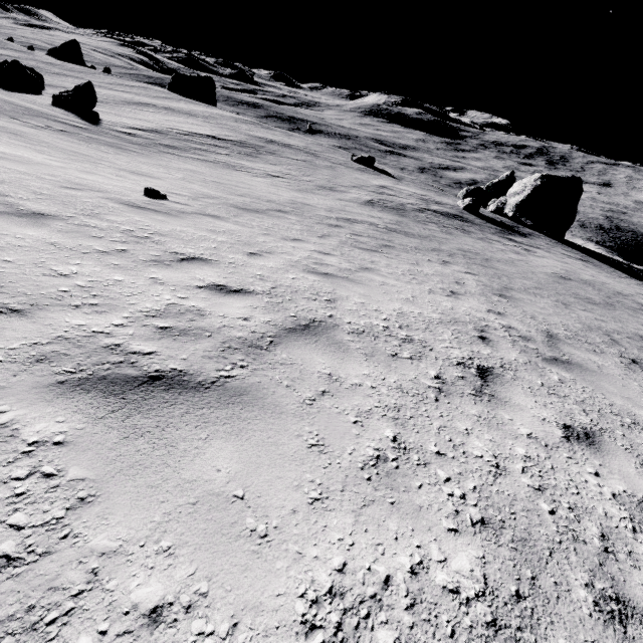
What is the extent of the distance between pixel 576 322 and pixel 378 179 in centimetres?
2732

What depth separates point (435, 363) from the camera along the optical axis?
3740 millimetres

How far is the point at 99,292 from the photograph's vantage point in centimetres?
295

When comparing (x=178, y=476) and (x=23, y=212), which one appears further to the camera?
(x=23, y=212)

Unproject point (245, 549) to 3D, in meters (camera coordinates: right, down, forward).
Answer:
(-0.32, 0.95, 1.35)

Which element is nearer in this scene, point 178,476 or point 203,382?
point 178,476

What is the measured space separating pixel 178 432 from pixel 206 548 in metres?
0.65

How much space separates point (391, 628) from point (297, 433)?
3.40 feet

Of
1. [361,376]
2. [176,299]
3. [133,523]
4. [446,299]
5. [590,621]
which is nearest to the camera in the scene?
[133,523]

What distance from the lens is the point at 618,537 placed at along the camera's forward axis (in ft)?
7.02

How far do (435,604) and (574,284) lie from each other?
17.1 meters

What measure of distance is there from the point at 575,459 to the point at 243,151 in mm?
29317

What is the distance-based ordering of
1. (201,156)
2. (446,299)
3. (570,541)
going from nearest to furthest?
(570,541) → (446,299) → (201,156)

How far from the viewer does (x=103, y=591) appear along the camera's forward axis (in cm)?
109

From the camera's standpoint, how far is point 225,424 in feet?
6.38

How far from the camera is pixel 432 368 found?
11.8 feet

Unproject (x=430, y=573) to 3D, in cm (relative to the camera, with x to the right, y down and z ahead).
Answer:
(51, 118, 150)

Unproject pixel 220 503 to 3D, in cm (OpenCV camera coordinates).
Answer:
(-47, 84, 149)

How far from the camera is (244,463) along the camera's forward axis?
1732 mm

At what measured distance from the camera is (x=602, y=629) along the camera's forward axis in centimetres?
152

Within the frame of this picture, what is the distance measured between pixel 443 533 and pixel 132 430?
1749 millimetres

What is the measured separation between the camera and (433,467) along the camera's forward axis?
7.17ft
